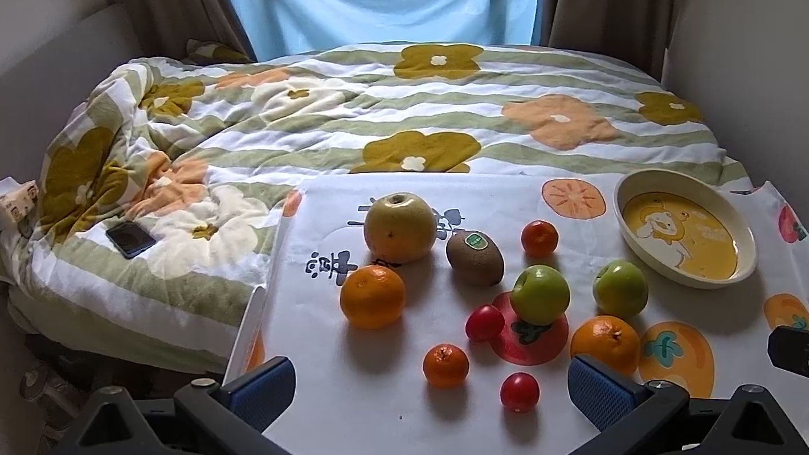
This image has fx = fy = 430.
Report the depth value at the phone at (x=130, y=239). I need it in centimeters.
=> roughly 73.8 cm
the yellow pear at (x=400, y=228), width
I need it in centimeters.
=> roughly 7.4 cm
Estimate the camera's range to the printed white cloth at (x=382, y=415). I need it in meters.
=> roughly 0.326 m
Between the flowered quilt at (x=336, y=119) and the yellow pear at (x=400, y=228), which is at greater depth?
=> the flowered quilt
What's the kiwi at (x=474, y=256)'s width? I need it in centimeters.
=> roughly 5.4 cm
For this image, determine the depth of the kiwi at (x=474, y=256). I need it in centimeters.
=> roughly 39.9 cm
